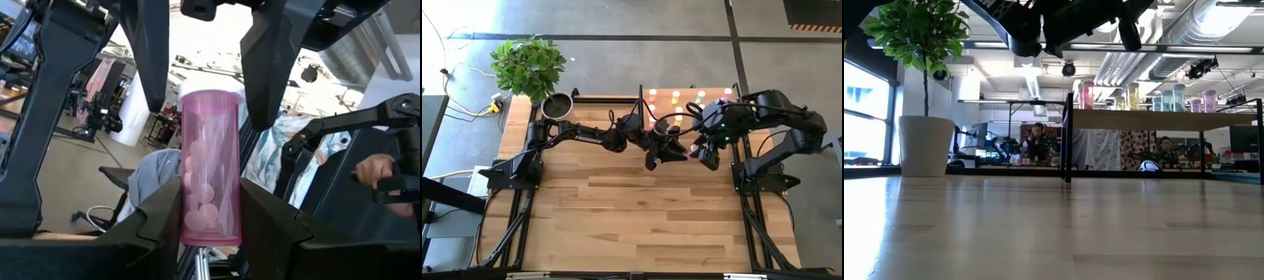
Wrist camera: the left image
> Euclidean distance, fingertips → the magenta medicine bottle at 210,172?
0.7 in.
